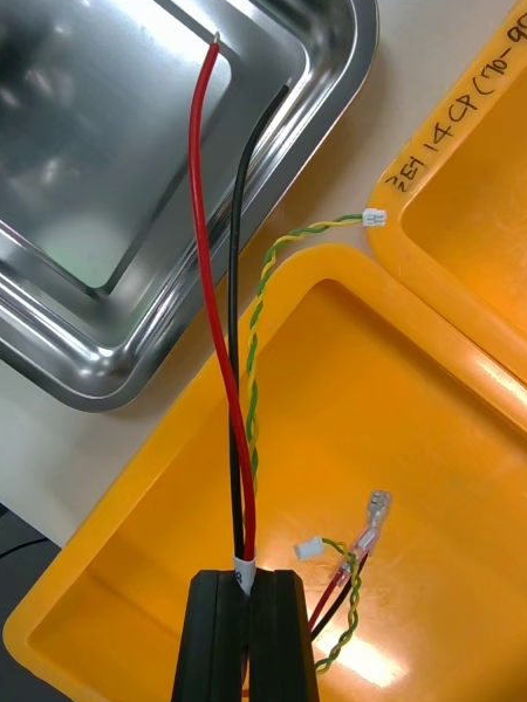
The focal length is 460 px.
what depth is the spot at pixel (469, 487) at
Around 28.1 cm
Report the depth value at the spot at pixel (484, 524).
Around 28.6 cm
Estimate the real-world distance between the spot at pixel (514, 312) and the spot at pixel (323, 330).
Around 10.2 cm
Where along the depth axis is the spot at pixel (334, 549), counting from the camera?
Around 30.1 cm
